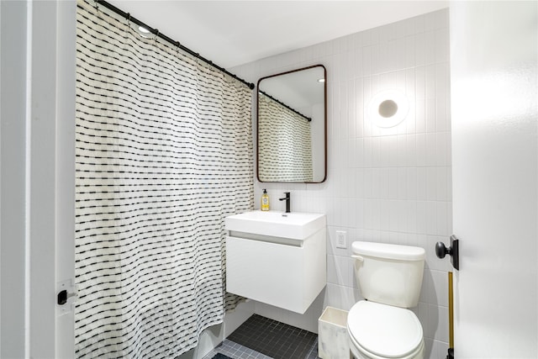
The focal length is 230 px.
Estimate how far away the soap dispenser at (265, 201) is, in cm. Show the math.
Edge pixels: (265, 189), (265, 211)
Actual size ≈ 20.0 cm
Size in pixels = 211 − 189 = 22 px
Distance = focal length × actual size ÷ size in pixels = 230 × 20.0 ÷ 22 = 209.1 cm
